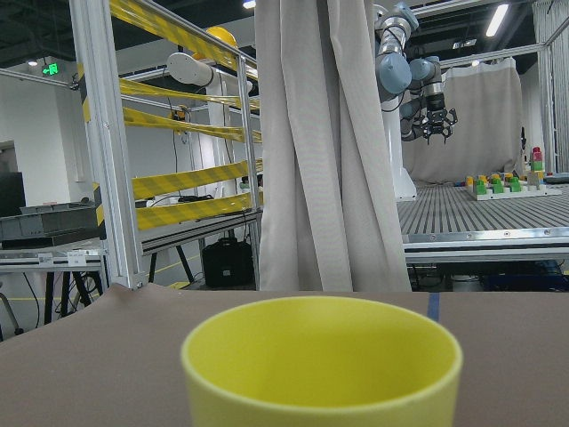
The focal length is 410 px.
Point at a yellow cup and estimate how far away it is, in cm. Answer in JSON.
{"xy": [299, 360], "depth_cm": 15.5}
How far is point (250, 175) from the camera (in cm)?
239.4
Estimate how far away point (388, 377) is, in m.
0.142
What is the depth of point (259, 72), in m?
1.053
